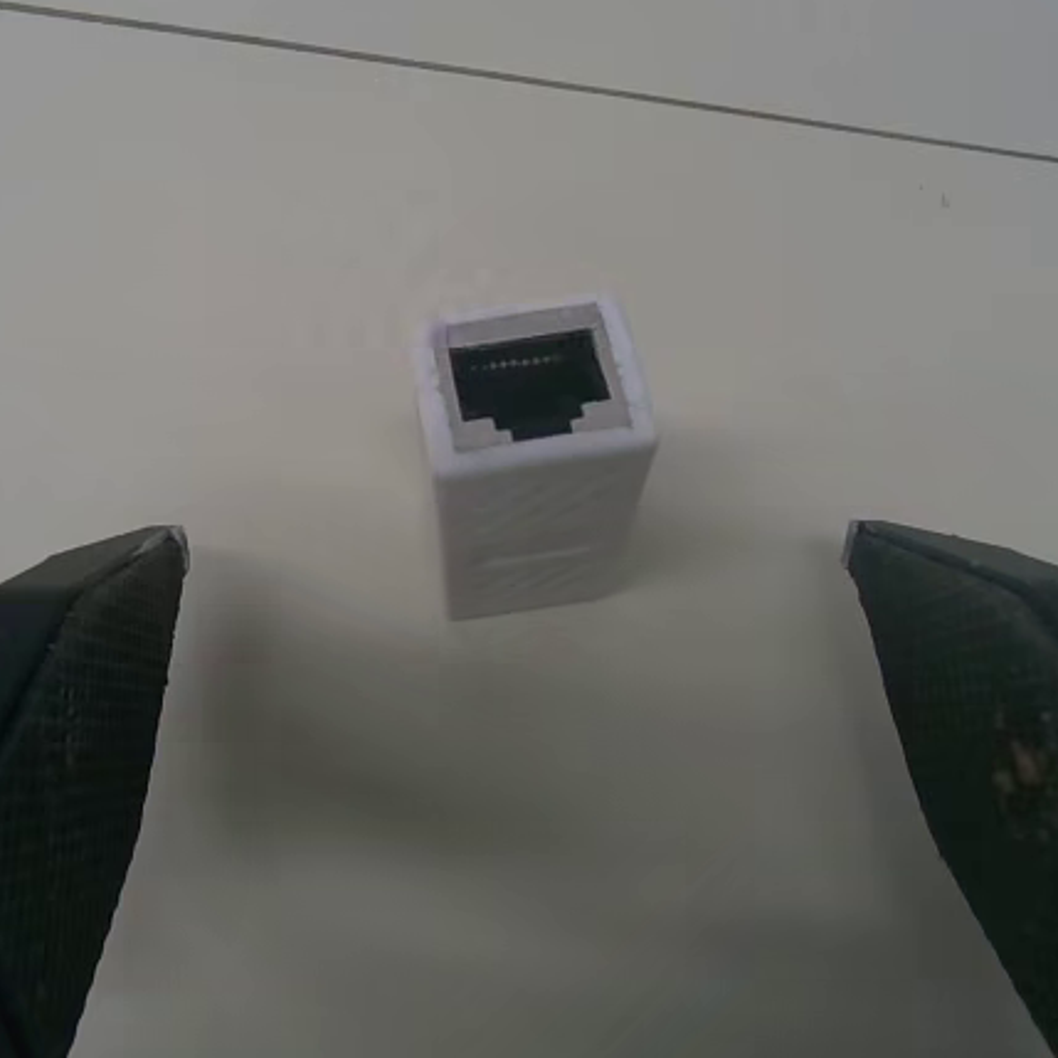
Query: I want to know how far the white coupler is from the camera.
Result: I'd say 8.9 centimetres.
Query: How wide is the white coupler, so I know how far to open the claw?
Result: Somewhere near 2.1 centimetres.
